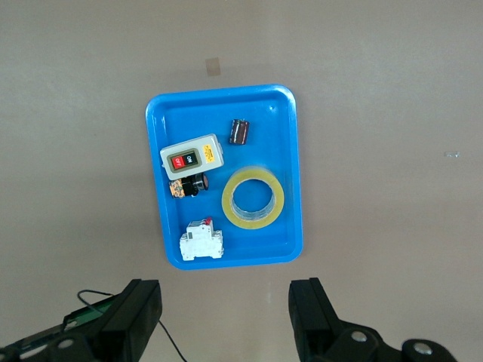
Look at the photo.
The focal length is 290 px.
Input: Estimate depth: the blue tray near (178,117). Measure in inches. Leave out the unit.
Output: 21.2
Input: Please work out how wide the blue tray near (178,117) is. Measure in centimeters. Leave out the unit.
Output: 26.3
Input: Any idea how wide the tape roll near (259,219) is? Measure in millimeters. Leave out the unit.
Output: 110
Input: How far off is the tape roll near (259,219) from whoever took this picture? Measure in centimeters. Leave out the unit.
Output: 53.6
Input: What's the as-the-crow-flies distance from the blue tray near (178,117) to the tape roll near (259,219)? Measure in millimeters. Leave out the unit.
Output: 239
